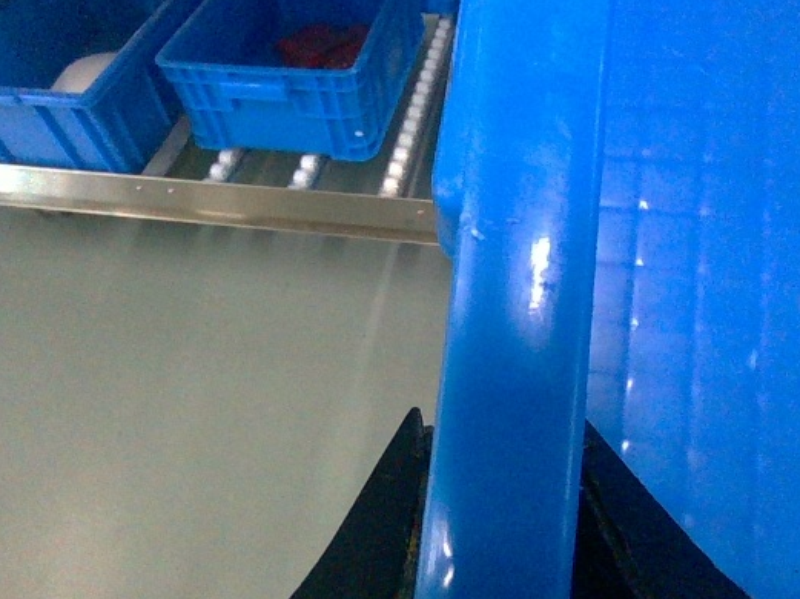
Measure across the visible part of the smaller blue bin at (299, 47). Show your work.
True size ~ 39.7 cm
Edge pixels: (170, 40), (415, 54)
Apparent size = sqrt((415 - 170)**2 + (54 - 40)**2) = 245 px
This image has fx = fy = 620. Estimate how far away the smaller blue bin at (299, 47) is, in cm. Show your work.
Distance = focal length * true size / apparent size = 620 * 39.7 / 245 = 100.5 cm
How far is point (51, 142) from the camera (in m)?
0.946
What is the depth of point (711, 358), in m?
0.211
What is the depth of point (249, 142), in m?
1.010
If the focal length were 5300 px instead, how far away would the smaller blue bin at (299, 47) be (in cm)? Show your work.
Distance = focal length * true size / apparent size = 5300 * 39.7 / 245 = 858.8 cm
